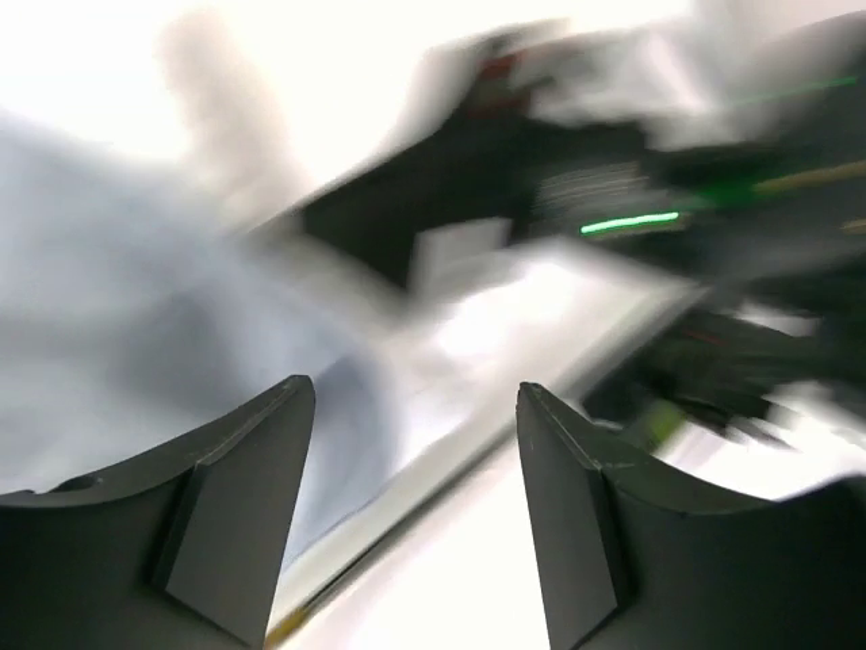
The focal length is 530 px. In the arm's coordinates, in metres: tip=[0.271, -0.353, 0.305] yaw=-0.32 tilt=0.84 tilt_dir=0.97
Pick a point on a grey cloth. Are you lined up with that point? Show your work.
Grey cloth: at (142, 324)
Where the gripper would land if lowered straight down: (320, 322)
Gap right in the picture ≈ -0.129 m
Gap up in the picture ≈ 0.001 m
Picture right, in the arm's axes = (cos(yaw), sin(yaw)) = (cos(-0.32), sin(-0.32)) = (0.949, -0.315)
Picture up, in the arm's axes = (-sin(yaw), cos(yaw)) = (0.315, 0.949)
Move = gap right · picture right + gap up · picture up = -0.129 · (0.949, -0.315) + 0.001 · (0.315, 0.949) = (-0.122, 0.042) m
New position = tip + move = (0.271, -0.353) + (-0.122, 0.042) = (0.149, -0.311) m
Length of the move = √((-0.122)² + 0.042²) = 0.129 m
Lined up (within 0.02 m)? 0.129 ≥ 0.02, so no
